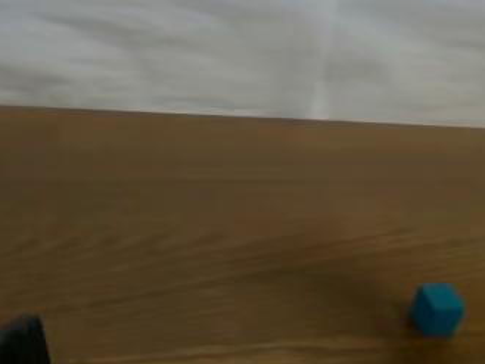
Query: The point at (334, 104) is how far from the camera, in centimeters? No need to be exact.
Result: 68 cm
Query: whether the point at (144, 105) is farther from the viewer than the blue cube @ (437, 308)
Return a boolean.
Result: true
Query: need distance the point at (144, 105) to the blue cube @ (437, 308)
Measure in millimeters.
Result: 441 mm
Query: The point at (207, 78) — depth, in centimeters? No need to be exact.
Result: 63 cm
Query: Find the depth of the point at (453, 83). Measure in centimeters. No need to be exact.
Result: 69 cm
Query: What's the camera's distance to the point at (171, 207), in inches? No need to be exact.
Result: 18 in
